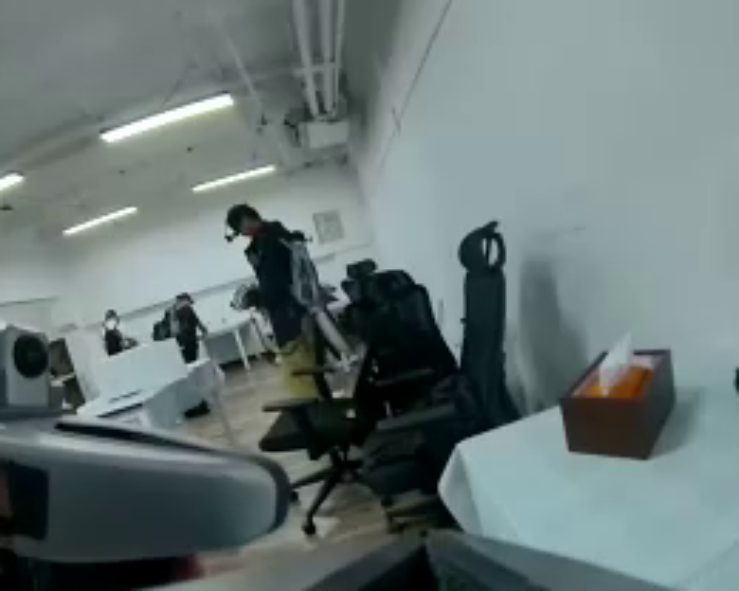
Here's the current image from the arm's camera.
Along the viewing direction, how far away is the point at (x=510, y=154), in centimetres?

152.8 cm.

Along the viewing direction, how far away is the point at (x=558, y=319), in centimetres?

147.7 cm.

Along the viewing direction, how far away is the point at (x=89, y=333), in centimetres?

546.5 cm.

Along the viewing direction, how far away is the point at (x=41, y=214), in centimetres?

539.7 cm.

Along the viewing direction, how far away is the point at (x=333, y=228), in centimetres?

530.0 cm.

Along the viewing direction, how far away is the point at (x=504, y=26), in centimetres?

129.0 cm.

